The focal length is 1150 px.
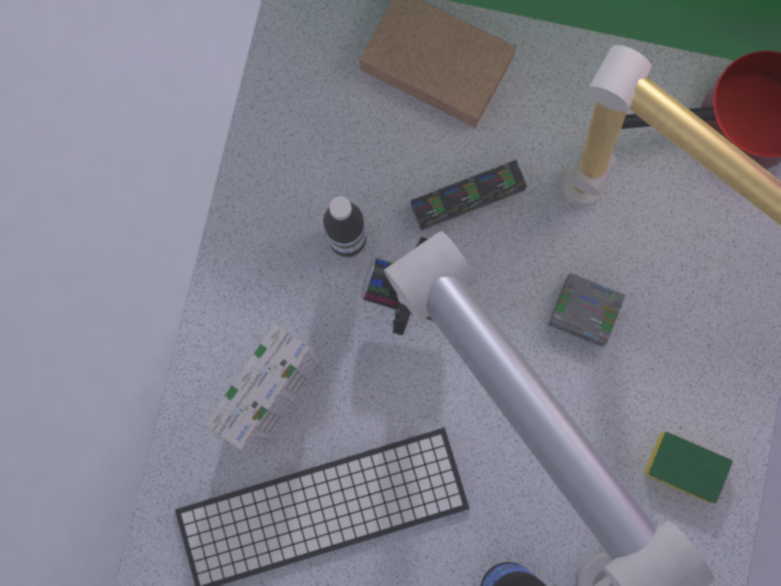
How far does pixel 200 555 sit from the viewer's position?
1.752 meters

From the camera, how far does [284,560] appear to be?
1.753 m

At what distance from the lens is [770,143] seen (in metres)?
1.853

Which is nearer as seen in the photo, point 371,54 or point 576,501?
point 576,501

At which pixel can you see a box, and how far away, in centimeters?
[437, 59], 182.9 centimeters

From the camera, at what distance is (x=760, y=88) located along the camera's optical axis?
6.125ft

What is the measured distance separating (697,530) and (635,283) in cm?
39.3

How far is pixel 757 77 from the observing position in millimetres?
1870

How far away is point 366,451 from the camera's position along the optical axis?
1.777m

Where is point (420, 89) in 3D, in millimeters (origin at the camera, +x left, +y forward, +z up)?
(-47, 1822, 322)

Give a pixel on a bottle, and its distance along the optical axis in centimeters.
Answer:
(345, 228), 166.8 centimeters

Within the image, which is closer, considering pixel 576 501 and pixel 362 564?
pixel 576 501

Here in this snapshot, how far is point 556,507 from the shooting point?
1.776 m

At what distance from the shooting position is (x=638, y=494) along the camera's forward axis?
1778 mm

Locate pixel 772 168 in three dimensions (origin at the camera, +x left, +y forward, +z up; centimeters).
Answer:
(-61.4, 185.1, 20.0)

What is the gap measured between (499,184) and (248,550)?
2.250 ft

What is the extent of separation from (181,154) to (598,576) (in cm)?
148.1

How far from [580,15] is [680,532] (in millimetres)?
1060
